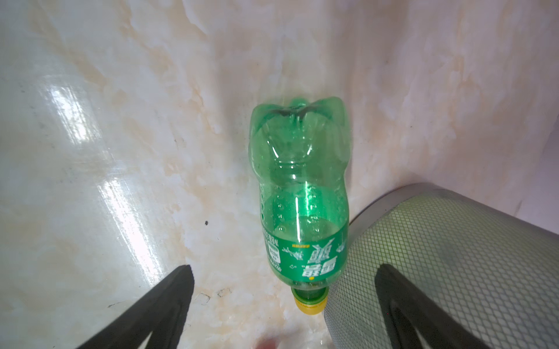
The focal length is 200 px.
Sighting down the gripper, is the green bottle located at [311, 231] within 0.82 cm of that line?
[1] Yes
[2] No
2
left or right to line up w/ the yellow cap located at [311, 309]?
[1] right
[2] left
1
teleop check: sideways distance from claw to the green-and-white label located at [305, 262]?
1.5 cm right
